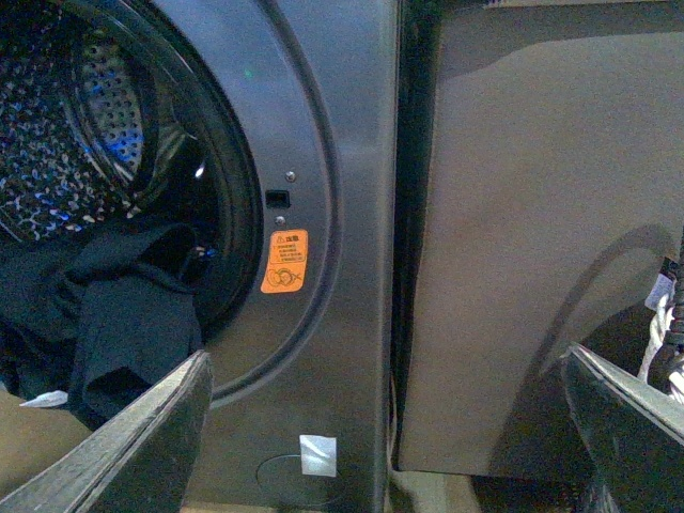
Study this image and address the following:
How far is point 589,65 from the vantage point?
0.276m

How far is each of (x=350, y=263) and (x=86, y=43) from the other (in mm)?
644

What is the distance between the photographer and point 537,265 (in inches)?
13.90

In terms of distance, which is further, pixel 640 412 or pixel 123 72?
pixel 123 72

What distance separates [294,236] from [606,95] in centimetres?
24.1

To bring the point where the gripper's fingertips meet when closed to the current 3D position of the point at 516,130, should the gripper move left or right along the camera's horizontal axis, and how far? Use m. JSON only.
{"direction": "right", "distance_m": 0.116}

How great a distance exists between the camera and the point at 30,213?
0.737 meters

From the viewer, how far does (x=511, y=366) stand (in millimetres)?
411

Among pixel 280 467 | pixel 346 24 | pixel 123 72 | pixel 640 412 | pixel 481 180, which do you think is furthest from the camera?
pixel 123 72

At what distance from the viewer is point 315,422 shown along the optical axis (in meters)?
0.440

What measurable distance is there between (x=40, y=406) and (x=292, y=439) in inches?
9.66

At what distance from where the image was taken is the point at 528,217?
333 millimetres

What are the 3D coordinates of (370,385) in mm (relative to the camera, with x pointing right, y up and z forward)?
(27, -118, 405)

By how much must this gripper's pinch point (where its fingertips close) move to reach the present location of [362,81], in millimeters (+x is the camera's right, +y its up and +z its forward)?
(5, 139, 173)

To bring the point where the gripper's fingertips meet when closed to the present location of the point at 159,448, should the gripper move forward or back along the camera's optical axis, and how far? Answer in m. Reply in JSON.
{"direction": "back", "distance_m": 0.023}

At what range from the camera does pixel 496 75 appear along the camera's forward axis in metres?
0.285

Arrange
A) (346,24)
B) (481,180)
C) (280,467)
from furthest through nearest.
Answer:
1. (280,467)
2. (481,180)
3. (346,24)

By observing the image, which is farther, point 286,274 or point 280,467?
point 280,467

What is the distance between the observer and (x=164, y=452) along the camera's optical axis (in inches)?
3.12

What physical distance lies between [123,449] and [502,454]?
0.510 m

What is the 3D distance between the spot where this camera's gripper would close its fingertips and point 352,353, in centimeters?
29.5

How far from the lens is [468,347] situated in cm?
40.8

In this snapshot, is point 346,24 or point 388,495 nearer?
point 346,24

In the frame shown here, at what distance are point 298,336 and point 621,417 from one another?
1.063 feet

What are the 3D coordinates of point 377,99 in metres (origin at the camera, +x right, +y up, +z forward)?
(0.023, 0.107, 0.280)

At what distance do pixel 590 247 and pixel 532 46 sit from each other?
16.3 centimetres

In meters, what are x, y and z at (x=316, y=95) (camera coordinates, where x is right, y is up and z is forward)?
(-0.017, 0.111, 0.283)
